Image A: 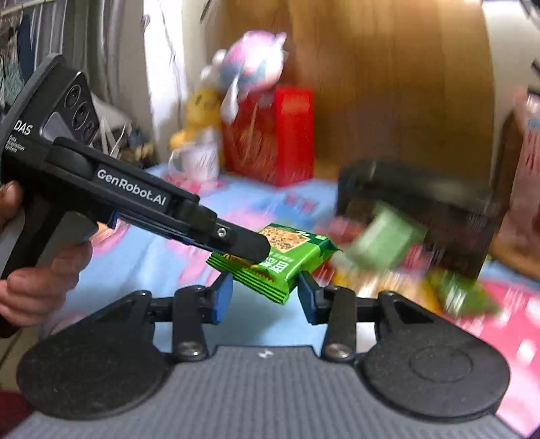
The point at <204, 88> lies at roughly 0.555 metres from the camera.
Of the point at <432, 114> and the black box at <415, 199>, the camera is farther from the point at <432, 114>.
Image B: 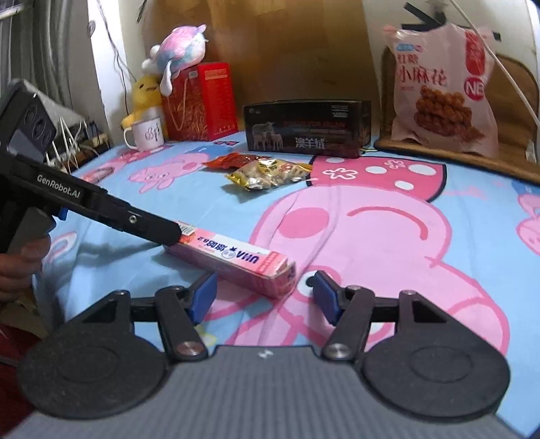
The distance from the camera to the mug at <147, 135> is 0.604 metres.
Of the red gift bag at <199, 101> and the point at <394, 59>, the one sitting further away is the red gift bag at <199, 101>.
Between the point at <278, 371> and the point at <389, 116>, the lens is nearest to the point at <278, 371>.
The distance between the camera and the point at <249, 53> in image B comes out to 0.540 metres.
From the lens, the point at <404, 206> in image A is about 0.239 metres away.
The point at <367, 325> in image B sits 0.067 metres from the camera.
